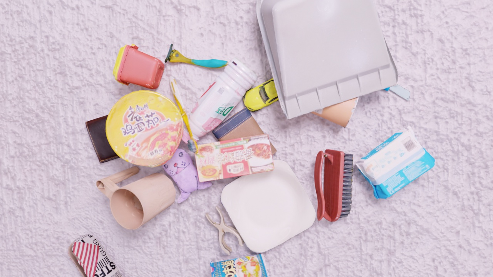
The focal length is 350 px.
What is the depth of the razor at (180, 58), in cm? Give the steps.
Edge pixels: (169, 47), (226, 65)
Real size across the line of sight ≈ 12.3 cm
Size in pixels = √((226 - 169)² + (65 - 47)²) = 60 px
Depth = focal length × real size / size in pixels = 350 × 12.3 / 60 = 71.8 cm
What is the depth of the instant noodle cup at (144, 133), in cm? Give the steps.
Edge pixels: (105, 128), (183, 128)
Real size across the line of sight ≈ 15.4 cm
Size in pixels = 183 - 105 = 78 px
Depth = focal length × real size / size in pixels = 350 × 15.4 / 78 = 69.1 cm
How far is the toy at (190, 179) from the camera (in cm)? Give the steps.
Edge pixels: (177, 148), (201, 189)
Real size across the line of sight ≈ 9.8 cm
Size in pixels = √((201 - 177)² + (189 - 148)²) = 48 px
Depth = focal length × real size / size in pixels = 350 × 9.8 / 48 = 71.5 cm
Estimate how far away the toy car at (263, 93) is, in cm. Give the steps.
Edge pixels: (244, 104), (275, 88)
Real size across the line of sight ≈ 7.3 cm
Size in pixels = √((275 - 244)² + (104 - 88)²) = 35 px
Depth = focal length × real size / size in pixels = 350 × 7.3 / 35 = 73.0 cm
